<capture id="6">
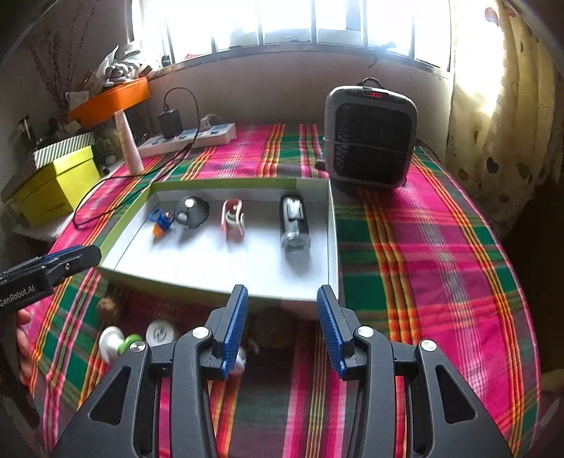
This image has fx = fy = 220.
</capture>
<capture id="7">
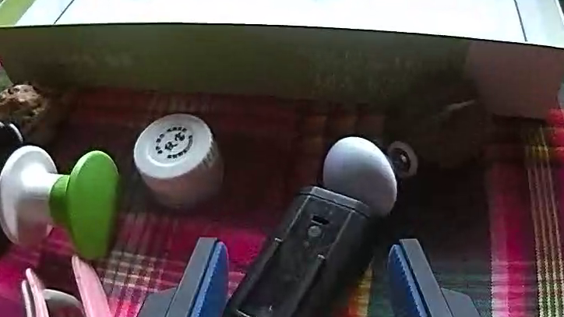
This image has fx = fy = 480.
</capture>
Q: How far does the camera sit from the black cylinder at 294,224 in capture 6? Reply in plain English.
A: 20.4 cm or so.
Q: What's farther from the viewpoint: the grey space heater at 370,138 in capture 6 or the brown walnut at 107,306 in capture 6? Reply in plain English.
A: the grey space heater
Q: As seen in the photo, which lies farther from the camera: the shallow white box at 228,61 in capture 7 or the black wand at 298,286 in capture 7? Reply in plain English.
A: The shallow white box.
